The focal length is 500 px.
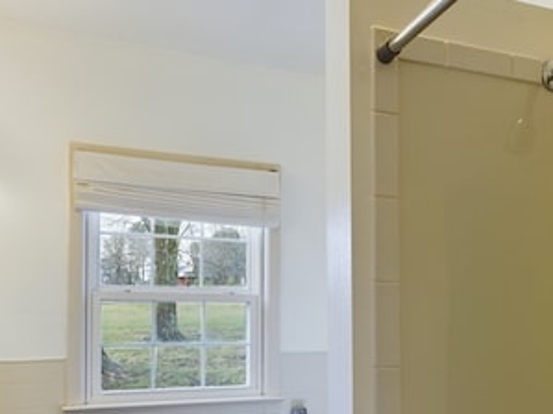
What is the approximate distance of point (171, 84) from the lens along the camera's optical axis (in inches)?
99.1

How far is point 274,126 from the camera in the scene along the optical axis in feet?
8.70

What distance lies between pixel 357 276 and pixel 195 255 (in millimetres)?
1705

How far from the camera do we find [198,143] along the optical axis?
2496 millimetres

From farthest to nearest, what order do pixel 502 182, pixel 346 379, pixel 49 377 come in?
pixel 49 377 → pixel 502 182 → pixel 346 379

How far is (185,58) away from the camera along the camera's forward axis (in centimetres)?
257

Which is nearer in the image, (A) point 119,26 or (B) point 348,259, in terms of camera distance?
(B) point 348,259

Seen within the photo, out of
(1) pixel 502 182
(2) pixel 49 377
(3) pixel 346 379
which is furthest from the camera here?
(2) pixel 49 377

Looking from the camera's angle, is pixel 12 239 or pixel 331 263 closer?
pixel 331 263

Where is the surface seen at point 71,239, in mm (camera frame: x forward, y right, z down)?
(2224, -903, 162)

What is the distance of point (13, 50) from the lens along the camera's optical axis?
231 centimetres

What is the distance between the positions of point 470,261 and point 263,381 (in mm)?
1699

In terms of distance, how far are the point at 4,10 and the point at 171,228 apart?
1.10 m

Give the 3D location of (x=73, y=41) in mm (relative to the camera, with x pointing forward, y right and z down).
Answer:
(2406, -902, -702)

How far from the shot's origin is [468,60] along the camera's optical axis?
3.32 ft

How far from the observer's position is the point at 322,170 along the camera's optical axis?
2.67m

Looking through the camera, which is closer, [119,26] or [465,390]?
[465,390]

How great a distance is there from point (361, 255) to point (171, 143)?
1.74m

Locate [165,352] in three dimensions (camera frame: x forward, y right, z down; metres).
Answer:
(2.32, -0.53, 0.71)

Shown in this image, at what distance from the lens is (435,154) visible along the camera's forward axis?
3.16 feet

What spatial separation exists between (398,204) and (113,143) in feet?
5.75

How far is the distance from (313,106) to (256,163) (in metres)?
0.47

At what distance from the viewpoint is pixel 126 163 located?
2.32m
